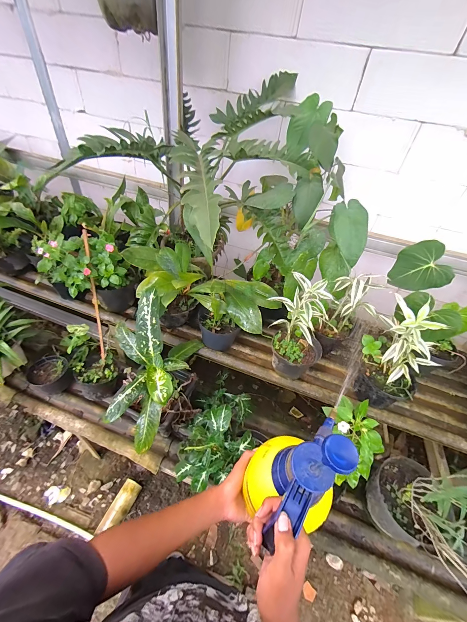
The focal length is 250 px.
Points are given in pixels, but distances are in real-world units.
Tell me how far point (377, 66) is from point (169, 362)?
143.3cm

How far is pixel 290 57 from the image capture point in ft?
3.786

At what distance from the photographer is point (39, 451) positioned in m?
1.345

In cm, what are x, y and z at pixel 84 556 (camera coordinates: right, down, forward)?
(-18.7, 30.8, 31.6)

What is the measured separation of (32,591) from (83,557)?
6.8cm

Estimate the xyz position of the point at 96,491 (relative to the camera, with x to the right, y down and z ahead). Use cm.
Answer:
(-68.0, 89.3, 124.9)

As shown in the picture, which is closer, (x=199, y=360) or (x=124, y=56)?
(x=124, y=56)

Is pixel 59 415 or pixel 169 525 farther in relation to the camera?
pixel 59 415

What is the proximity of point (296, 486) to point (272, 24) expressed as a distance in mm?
1643

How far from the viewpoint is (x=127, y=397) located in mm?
710

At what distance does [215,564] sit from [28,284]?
1504mm

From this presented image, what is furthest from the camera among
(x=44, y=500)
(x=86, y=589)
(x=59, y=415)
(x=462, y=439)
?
(x=44, y=500)

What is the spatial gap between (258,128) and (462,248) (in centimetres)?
122.8

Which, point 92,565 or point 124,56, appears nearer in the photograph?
point 92,565

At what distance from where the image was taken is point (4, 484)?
4.035 feet

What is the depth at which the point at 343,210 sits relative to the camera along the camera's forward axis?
73.1 centimetres

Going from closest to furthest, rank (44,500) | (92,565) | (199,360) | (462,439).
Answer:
(92,565)
(462,439)
(44,500)
(199,360)

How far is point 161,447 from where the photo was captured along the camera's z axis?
38.59 inches

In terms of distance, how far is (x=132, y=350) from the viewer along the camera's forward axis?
864 mm

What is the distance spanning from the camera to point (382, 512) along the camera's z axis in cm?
79.1

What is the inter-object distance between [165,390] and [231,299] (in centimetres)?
39.5

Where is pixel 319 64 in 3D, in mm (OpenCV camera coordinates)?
(382, -1095, 1121)

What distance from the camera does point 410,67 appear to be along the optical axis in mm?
1000
